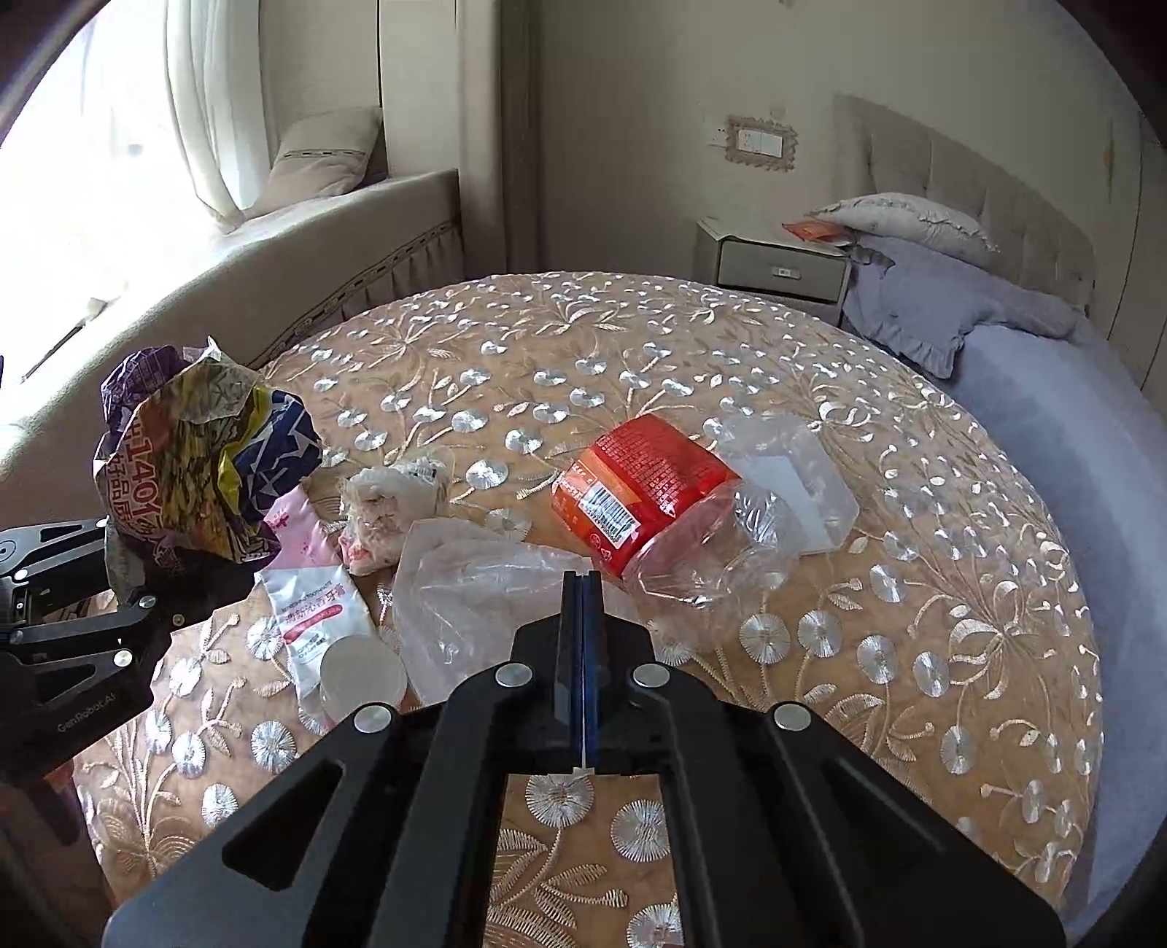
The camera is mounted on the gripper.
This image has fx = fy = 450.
[request] Which side of the frame, right or left, would you cut away to lose the red-orange snack wrapper while keeping the white lid?
[reply] right
[request] When the white lid is pulled away from the red-orange snack wrapper, which side of the white lid goes last, right or left?
[reply] right
[request] Suppose a cable pulls the red-orange snack wrapper and the white lid toward the lens at the same speed. Does the white lid arrive first?
[reply] yes
